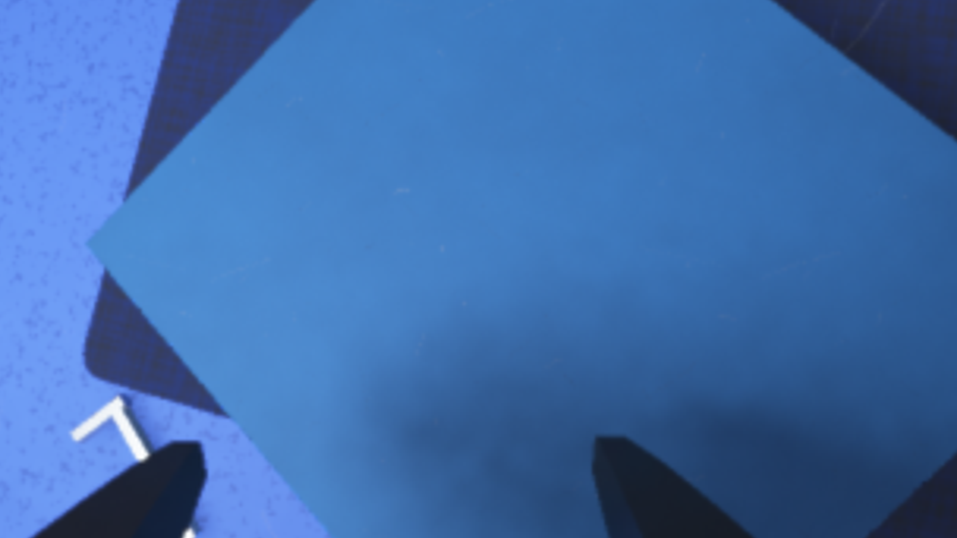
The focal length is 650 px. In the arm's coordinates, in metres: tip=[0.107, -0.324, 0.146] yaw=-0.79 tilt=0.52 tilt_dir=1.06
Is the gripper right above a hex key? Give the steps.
Hex key: pixel (130, 429)
Spot straight below the gripper: (437, 421)
Gap right in the picture ≈ -0.122 m
Gap up in the picture ≈ -0.010 m
Picture right, in the arm's axes = (cos(yaw), sin(yaw)) = (cos(-0.79), sin(-0.79)) = (0.704, -0.710)
Picture up, in the arm's axes = (-sin(yaw), cos(yaw)) = (0.710, 0.704)
Move = gap right · picture right + gap up · picture up = -0.122 · (0.704, -0.710) + (-0.010) · (0.710, 0.704) = (-0.093, 0.080) m
New position = tip + move = (0.107, -0.324) + (-0.093, 0.080) = (0.014, -0.244) m
Distance to move = √((-0.093)² + 0.080²) = 0.123 m
Lined up (within 0.02 m)? 0.123 ≥ 0.02, so no
